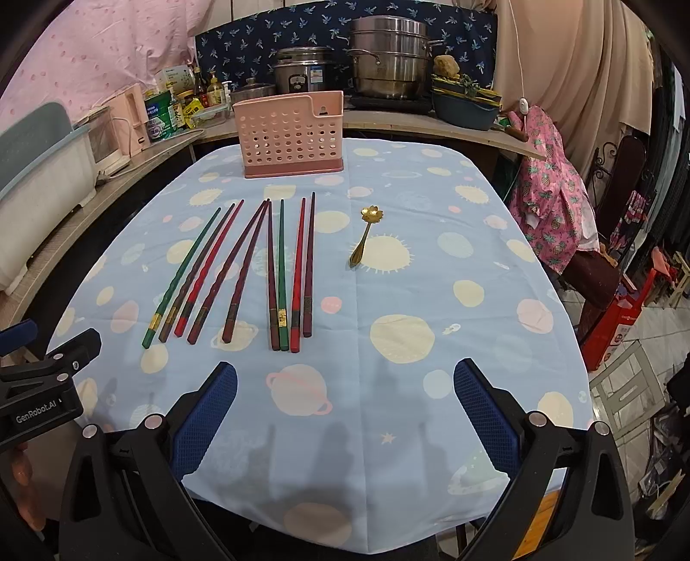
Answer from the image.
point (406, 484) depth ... 0.143 m
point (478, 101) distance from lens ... 0.570 m
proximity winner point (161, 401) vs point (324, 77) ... Point (161, 401)
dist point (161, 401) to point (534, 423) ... 0.252 m
